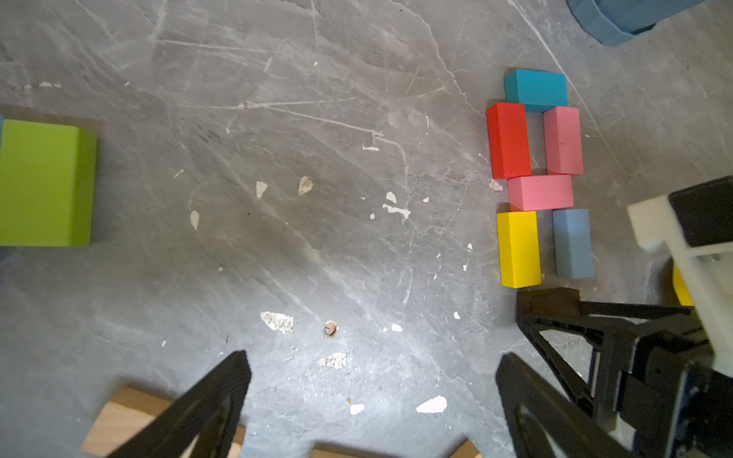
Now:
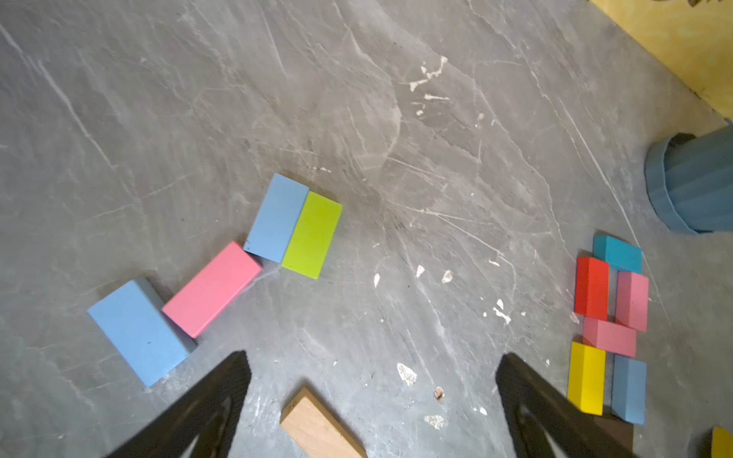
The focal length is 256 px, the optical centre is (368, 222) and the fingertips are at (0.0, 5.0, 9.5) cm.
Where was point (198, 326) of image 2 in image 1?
out of view
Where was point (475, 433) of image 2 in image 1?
[392, 354]
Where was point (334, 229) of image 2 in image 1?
[84, 168]
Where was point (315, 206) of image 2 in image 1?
[20, 140]
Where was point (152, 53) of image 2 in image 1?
out of view
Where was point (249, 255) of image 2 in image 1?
out of view
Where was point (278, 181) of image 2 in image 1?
out of view
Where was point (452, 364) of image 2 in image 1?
[341, 289]
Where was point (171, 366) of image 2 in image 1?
out of view
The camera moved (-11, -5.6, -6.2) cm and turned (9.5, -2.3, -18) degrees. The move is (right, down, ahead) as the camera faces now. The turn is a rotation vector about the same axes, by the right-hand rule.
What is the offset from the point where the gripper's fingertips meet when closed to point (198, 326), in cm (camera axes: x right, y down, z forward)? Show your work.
In image 1: out of view, so can't triangulate
Depth ≈ 17.6 cm
Right of the camera ≈ -11.7 cm
Down from the camera ≈ 6.7 cm
Offset = (right, down, depth) − fingertips = (-11.7, 6.7, 17.6) − (0.0, 5.0, 9.5) = (-11.7, 1.7, 8.1) cm
If I closed now, would that point be between the fingertips? no
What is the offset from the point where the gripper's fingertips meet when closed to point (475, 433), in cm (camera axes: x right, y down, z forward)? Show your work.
In image 1: (392, 354)
Lens distortion: small
Corrected for the turn = (392, 354) rotated by (-9.5, 2.3, 18) degrees = (352, 416)
Shift in x = 352 − 475 = -123 px
Pixels from centre = 352 − 368 = -16 px
Depth = (focal length × move right − pixels from centre × move ahead) / shift = (256 × (-11) − (-16) × (-6.2)) / (-123) = (-2816 − 99.2) / (-123) = -2915.2 / (-123) = 23.7 cm
Right of the camera ≈ 9.9 cm
Down from the camera ≈ 18.3 cm
Offset = (right, down, depth) − fingertips = (9.9, 18.3, 23.7) − (0.0, 5.0, 9.5) = (9.9, 13.3, 14.2) cm
If I closed now, would that point be between the fingertips? no
